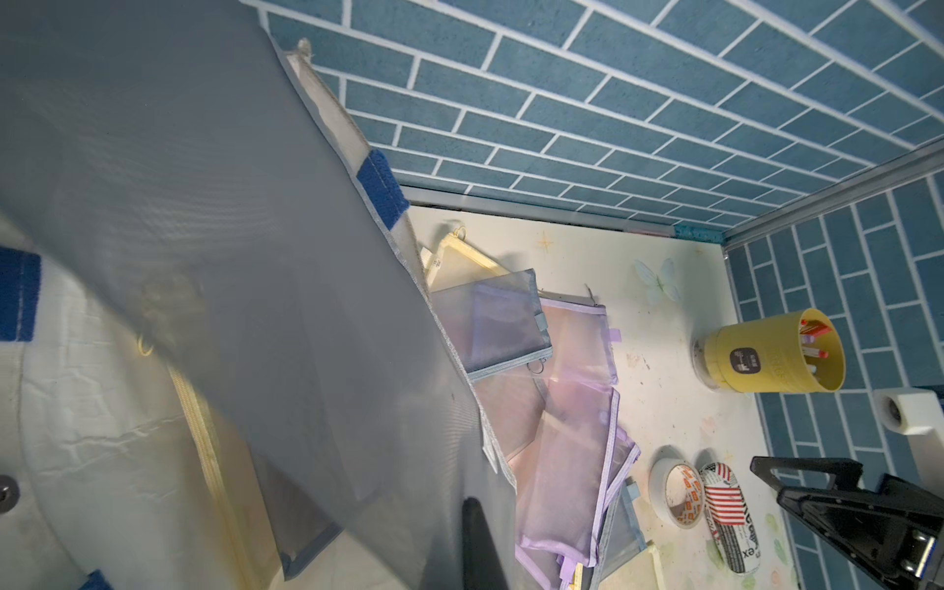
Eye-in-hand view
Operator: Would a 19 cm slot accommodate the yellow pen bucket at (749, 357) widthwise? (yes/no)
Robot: Yes
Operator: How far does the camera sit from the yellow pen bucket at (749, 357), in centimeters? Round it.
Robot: 51
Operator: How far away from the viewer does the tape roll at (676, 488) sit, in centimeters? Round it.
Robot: 53
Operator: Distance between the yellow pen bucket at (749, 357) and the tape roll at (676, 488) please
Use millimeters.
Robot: 225
